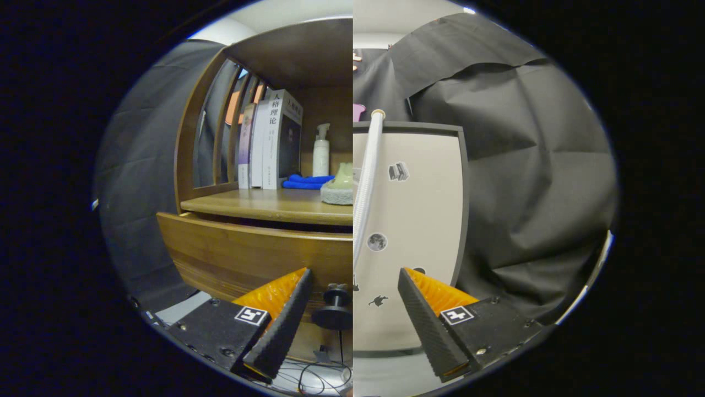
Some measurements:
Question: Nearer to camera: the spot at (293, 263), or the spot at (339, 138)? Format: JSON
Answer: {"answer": "spot at (293, 263)"}

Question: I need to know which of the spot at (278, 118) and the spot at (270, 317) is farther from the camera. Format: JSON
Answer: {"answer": "spot at (278, 118)"}

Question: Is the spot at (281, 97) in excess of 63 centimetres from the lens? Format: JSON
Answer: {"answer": false}

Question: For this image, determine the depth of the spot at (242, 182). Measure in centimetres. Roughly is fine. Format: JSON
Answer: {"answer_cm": 34}

